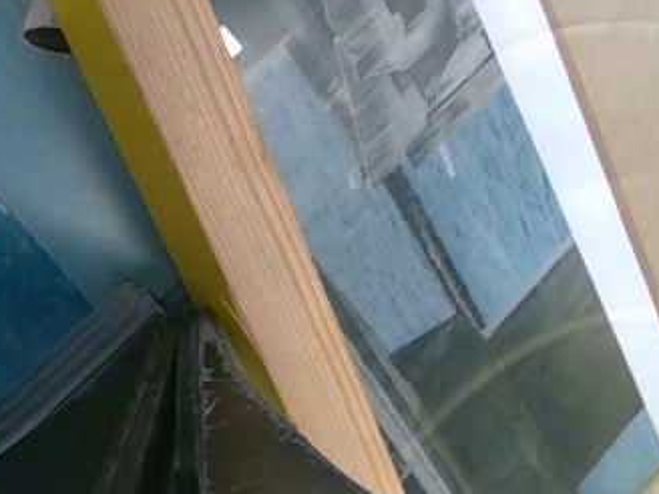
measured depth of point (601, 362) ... 0.234 metres.
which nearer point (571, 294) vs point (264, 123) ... Point (264, 123).
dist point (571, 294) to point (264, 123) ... 0.102 metres.
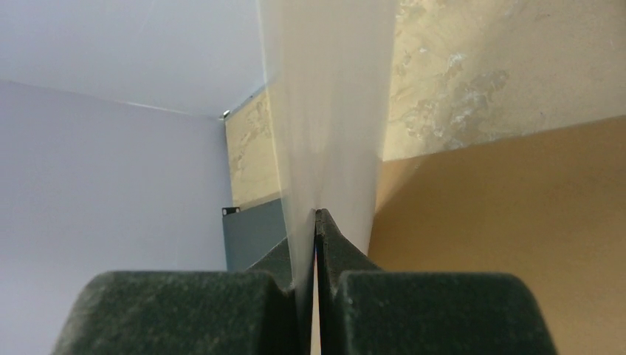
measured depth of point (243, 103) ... 0.732 metres.
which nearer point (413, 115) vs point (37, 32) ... Point (413, 115).
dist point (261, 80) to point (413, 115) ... 0.392 metres.
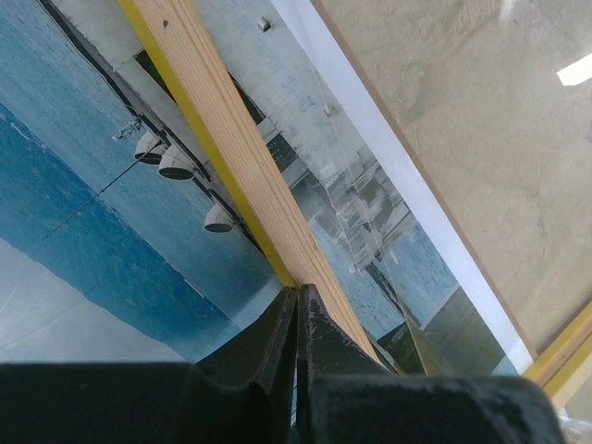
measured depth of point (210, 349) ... 0.160 metres.
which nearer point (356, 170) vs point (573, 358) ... Point (356, 170).
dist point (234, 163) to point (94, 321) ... 0.074 metres.
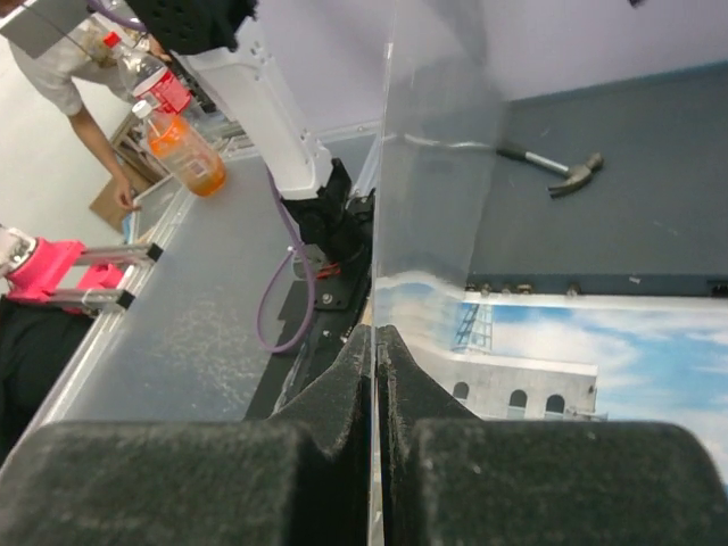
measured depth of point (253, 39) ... 0.463 metres.
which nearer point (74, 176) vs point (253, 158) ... Point (253, 158).
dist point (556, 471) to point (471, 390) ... 0.490 metres.
